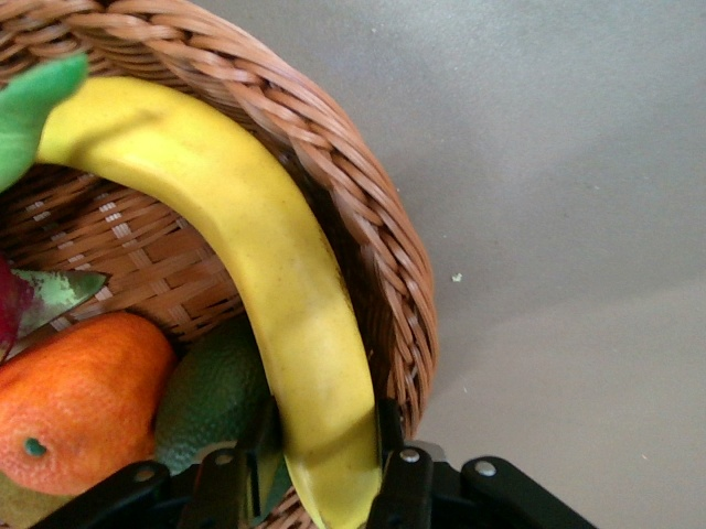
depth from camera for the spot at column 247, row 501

Somewhere near 10.8 cm.

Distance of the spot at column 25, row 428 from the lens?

About 15.3 cm.

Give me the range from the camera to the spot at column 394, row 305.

14.0 cm or so.

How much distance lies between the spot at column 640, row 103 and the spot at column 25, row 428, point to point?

Estimated: 27.1 cm.

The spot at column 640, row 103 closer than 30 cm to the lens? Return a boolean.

true

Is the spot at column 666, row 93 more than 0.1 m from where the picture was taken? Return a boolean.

true

